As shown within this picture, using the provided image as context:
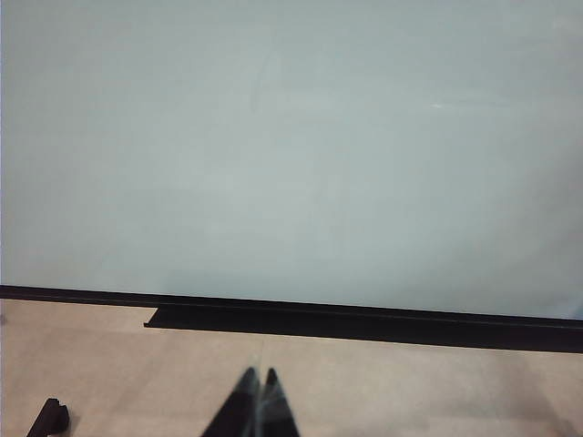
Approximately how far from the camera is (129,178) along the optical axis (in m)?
0.58

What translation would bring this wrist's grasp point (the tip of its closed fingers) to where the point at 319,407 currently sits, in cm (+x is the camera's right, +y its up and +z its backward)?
(3.3, -18.4, -39.6)

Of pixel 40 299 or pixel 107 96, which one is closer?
pixel 107 96

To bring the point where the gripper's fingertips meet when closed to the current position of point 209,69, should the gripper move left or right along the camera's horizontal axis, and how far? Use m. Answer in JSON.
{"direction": "left", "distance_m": 0.102}

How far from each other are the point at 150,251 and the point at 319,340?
28.8 cm

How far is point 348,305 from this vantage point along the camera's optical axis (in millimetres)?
657

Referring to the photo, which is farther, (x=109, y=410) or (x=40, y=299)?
(x=40, y=299)

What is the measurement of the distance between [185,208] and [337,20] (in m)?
0.32

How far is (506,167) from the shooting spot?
1.771 feet

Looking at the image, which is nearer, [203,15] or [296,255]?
[203,15]

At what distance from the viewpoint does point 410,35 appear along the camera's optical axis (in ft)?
1.57

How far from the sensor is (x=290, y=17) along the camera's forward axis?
47.8cm

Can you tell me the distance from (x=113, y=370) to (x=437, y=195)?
1.592 feet

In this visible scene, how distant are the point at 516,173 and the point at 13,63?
26.02 inches

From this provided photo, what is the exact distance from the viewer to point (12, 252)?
0.66 m

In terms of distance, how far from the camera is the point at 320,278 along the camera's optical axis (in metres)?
0.64

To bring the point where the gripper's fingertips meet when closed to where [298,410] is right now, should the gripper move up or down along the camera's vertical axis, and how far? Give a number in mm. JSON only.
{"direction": "down", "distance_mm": 186}

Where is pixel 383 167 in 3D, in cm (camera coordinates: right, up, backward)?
(11.2, 7.0, -55.0)

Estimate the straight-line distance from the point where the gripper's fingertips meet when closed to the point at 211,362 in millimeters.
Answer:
490

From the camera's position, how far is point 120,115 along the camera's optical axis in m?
0.54

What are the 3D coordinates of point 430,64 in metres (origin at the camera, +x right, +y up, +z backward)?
(0.155, 0.183, -0.490)

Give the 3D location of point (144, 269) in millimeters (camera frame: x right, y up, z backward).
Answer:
(-244, -79, -654)

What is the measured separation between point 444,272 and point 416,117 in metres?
0.24

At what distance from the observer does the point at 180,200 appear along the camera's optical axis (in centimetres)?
59.4

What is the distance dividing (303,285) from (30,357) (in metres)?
0.39
